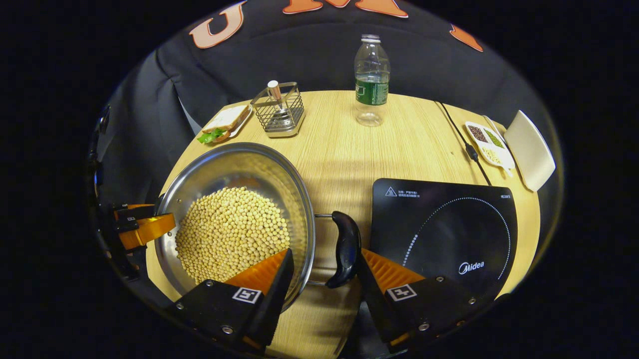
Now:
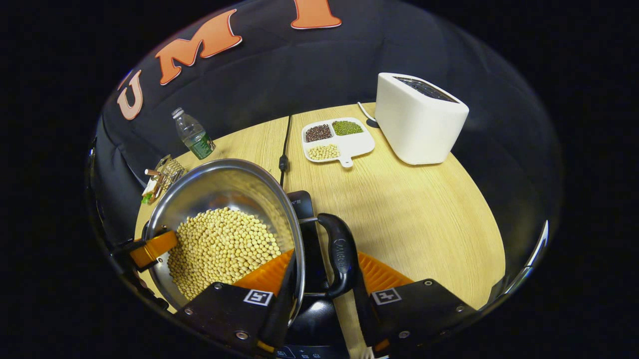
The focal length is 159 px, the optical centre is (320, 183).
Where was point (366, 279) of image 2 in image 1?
on the gripper
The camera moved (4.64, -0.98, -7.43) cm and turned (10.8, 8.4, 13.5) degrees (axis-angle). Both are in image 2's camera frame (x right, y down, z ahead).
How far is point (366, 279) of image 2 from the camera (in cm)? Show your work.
Same point in image 1: it moves with the camera, so can't triangulate
Estimated depth ≈ 8.6 cm
